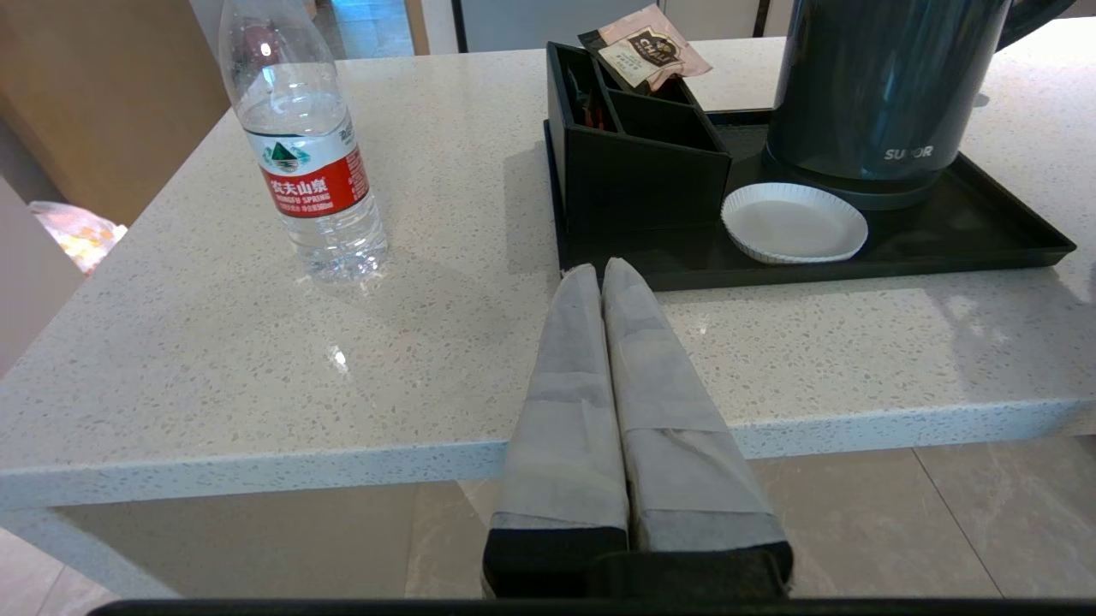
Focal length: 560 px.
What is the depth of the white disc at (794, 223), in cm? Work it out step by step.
Physical size ≈ 10.2 cm
Opposite edges: (723, 223), (866, 223)
Size in pixels = 866 - 723 = 143 px
Distance from the camera = focal length * physical size / size in pixels = 560 * 10.2 / 143 = 39.9 cm
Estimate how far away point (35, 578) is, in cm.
114.5
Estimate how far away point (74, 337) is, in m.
0.383
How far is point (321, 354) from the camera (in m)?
0.360
